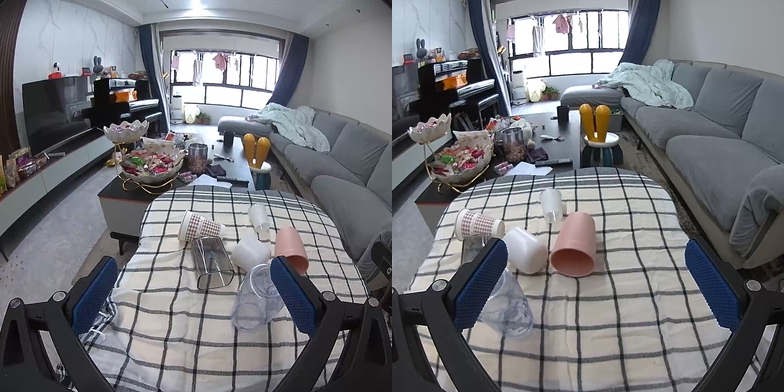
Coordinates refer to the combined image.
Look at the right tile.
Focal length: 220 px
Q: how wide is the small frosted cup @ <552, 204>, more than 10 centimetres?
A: No.
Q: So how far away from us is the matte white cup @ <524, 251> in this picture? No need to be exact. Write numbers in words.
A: Thirty-two centimetres.
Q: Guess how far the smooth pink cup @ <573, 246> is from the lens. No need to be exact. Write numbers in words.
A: Thirty-one centimetres.
